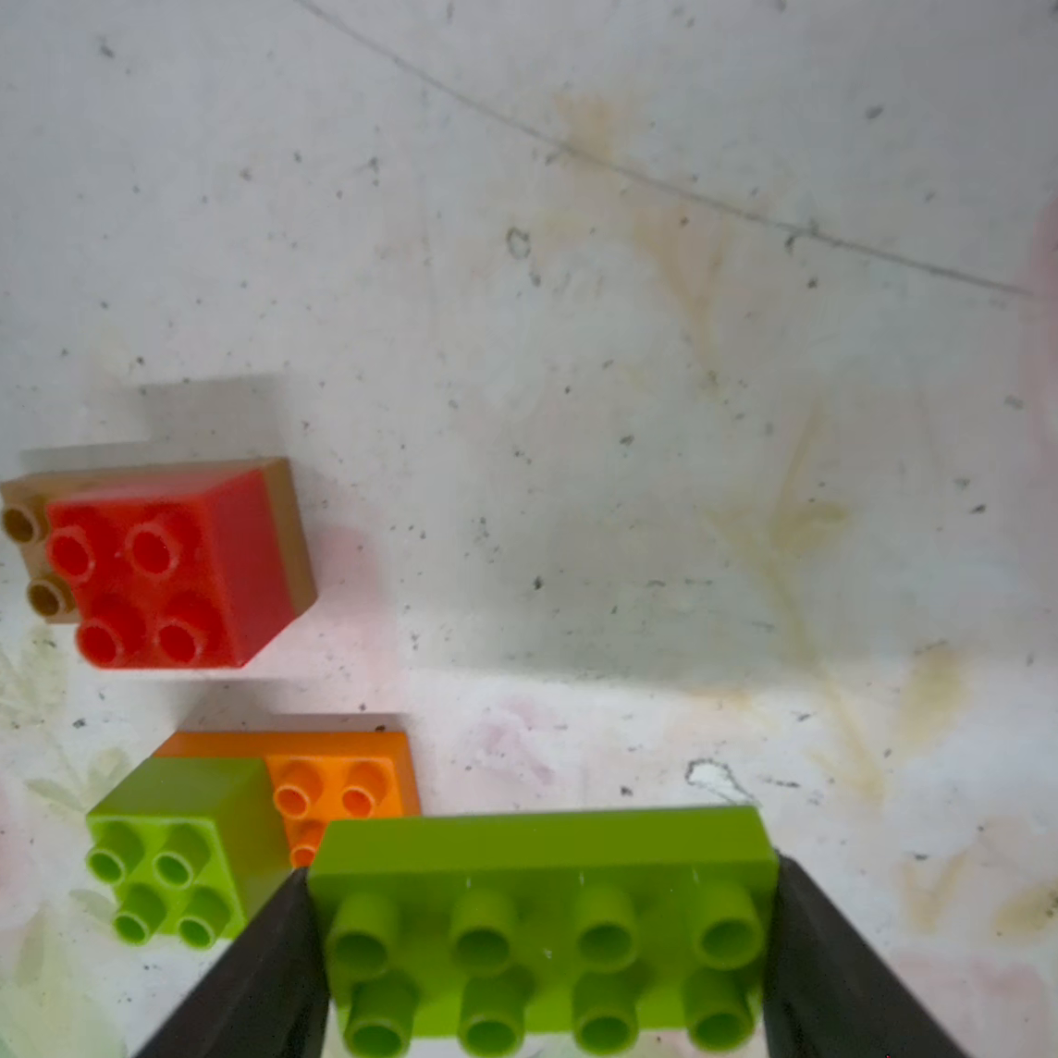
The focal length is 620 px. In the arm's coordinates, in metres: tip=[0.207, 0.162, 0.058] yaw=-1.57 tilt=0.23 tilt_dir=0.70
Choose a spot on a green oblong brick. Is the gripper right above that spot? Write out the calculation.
Green oblong brick: pixel (540, 947)
Spot straight below the gripper: (540, 897)
Offset right in the picture ≈ 0.001 m
Offset up in the picture ≈ 0.001 m
Picture right, in the arm's axes = (cos(yaw), sin(yaw)) = (cos(-1.57), sin(-1.57)) = (0.001, -1.000)
Picture up, in the arm's axes = (-sin(yaw), cos(yaw)) = (1.000, 0.001)
Move = offset right * picture right + offset up * picture up = 0.001 * (0.001, -1.000) + 0.001 * (1.000, 0.001) = (0.001, -0.001) m
Goal = tip + move = (0.207, 0.162) + (0.001, -0.001) = (0.208, 0.161) m
Length of the move = sqrt(0.001^2 + (-0.001)^2) = 0.001 m
Lined up (within 0.02 m)? 0.001 < 0.02, so yes
